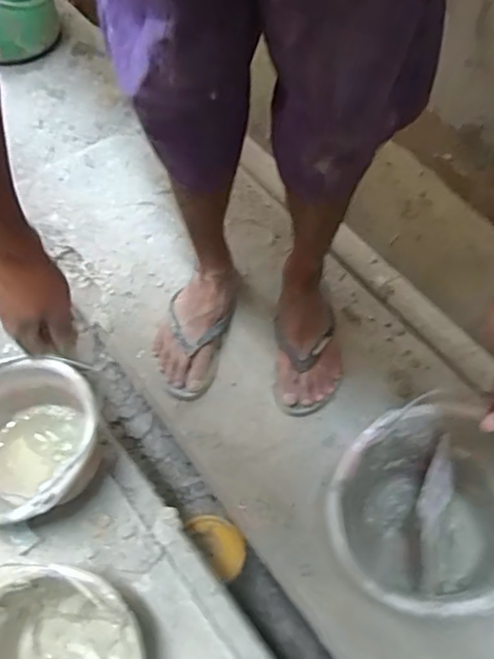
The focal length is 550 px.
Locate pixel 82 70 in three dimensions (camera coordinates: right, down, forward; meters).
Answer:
(-0.342, -0.534, 1.205)

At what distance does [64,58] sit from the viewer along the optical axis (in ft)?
3.990

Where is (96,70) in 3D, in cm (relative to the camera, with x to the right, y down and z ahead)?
(-31.4, -53.7, 121.2)

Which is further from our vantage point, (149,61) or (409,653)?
(409,653)

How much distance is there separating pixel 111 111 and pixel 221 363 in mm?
603

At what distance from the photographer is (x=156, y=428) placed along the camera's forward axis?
2777mm

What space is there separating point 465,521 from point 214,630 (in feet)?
1.289

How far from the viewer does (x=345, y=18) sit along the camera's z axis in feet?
1.577

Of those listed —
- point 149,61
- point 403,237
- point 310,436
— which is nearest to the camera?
point 149,61

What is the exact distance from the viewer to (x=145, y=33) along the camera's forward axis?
0.563 metres

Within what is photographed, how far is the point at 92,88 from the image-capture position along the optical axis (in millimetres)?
1184

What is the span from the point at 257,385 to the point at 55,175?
546 millimetres

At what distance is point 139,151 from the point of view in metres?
1.074

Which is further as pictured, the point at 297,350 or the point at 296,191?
the point at 297,350

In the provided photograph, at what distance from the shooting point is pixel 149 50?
56.4cm

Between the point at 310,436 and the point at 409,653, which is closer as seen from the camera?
the point at 409,653

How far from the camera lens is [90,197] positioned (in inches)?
40.45

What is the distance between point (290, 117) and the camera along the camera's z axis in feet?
1.865

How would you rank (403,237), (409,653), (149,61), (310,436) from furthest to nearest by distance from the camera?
(403,237) > (310,436) > (409,653) > (149,61)

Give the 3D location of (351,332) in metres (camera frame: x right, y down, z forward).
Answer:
(0.171, 0.008, 0.909)

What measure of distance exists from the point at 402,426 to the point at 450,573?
0.691ft

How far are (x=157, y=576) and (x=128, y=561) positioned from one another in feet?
0.173

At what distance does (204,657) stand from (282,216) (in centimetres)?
73.8
